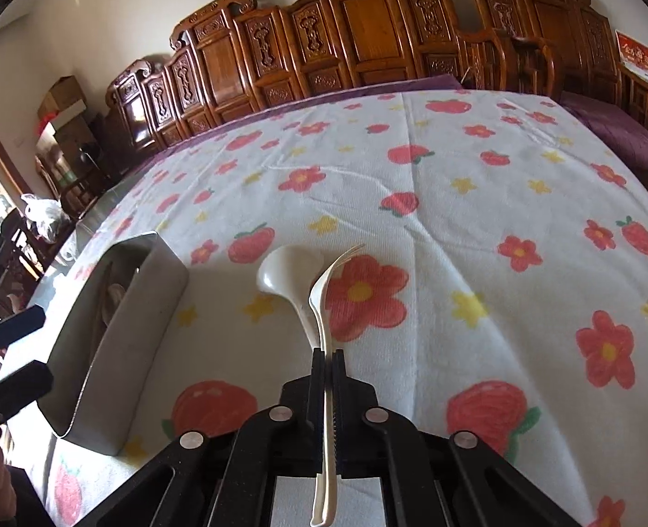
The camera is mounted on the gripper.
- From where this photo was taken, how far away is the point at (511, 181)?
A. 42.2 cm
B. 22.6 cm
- B
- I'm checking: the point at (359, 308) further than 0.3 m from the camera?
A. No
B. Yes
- A
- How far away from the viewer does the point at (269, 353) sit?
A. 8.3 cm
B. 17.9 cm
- B
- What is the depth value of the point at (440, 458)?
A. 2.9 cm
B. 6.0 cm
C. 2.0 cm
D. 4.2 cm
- B
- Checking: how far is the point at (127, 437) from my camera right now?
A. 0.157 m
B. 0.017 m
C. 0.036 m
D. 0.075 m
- A
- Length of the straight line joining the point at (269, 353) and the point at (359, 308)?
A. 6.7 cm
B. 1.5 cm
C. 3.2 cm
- A
